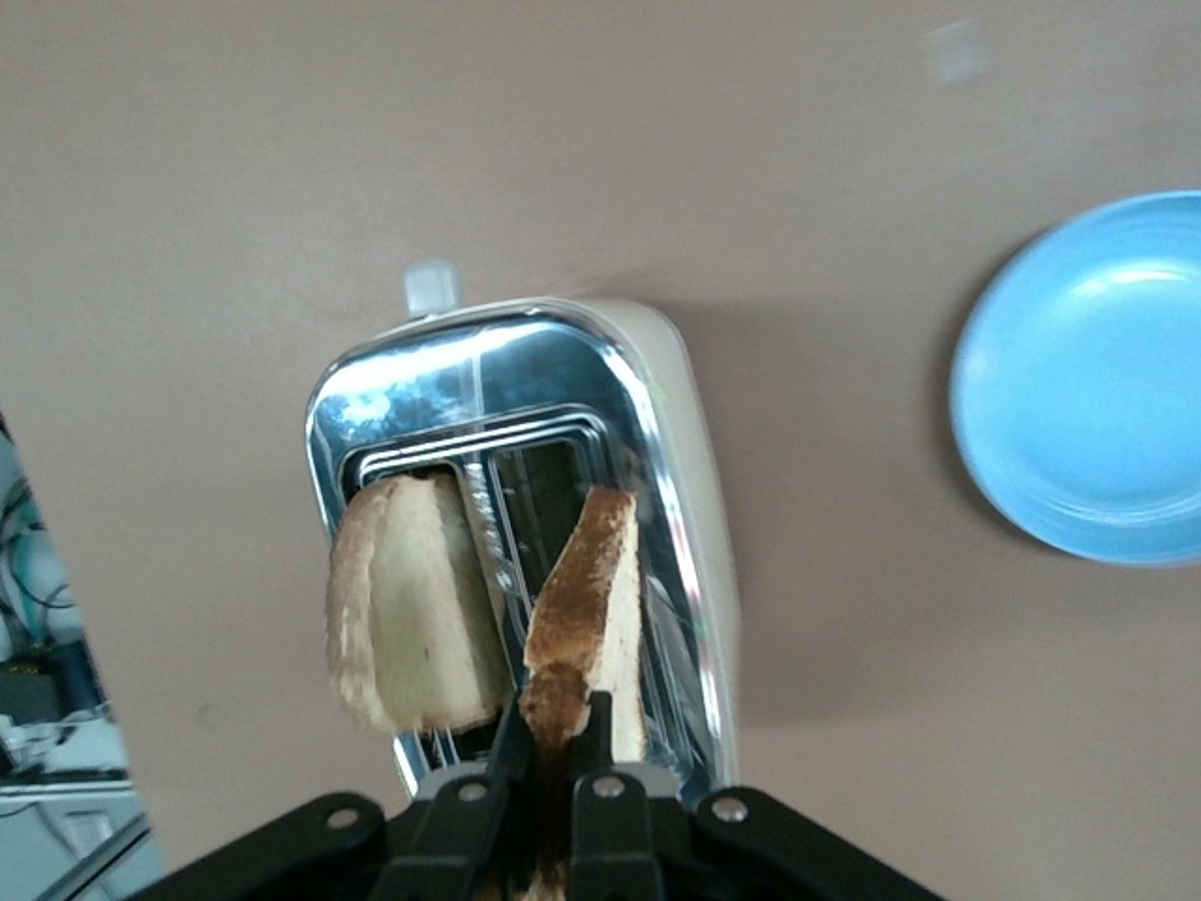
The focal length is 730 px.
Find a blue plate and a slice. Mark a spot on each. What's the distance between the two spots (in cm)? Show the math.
Blue plate: at (1078, 357), depth ≈ 39.9 cm
Slice: at (415, 652), depth ≈ 27.5 cm
Difference in the image plane ≈ 35.8 cm
Depth difference = 39.9 - 27.5 = 12.4 cm
Distance = √(difference in the image plane² + depth difference²) = √(35.8² + 12.4²) = 37.9 cm
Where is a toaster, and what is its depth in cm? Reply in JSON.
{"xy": [539, 398], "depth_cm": 27.8}
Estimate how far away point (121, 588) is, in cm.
56.0
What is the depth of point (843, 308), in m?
0.423
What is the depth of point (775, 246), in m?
0.422
